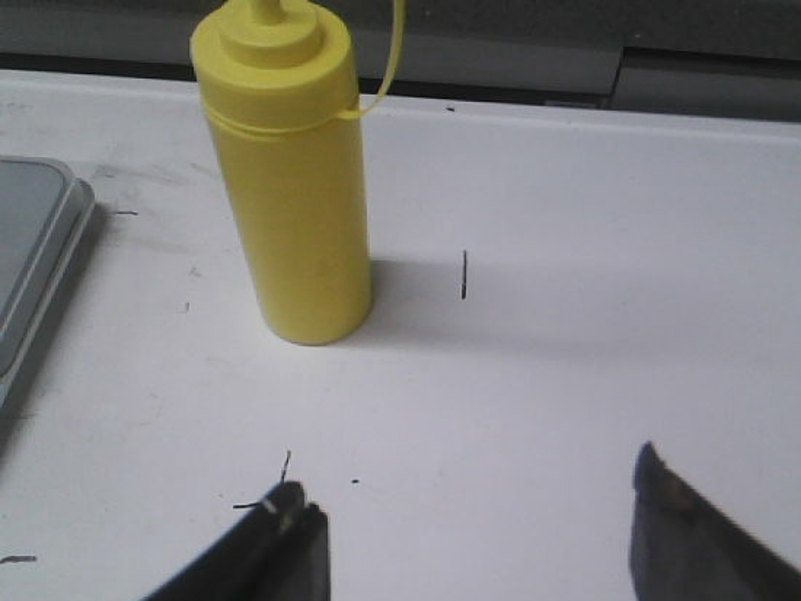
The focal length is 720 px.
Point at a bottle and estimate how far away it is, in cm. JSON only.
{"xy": [273, 58], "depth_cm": 26.1}
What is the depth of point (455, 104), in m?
0.521
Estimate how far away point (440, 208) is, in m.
0.461
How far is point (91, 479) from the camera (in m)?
0.339
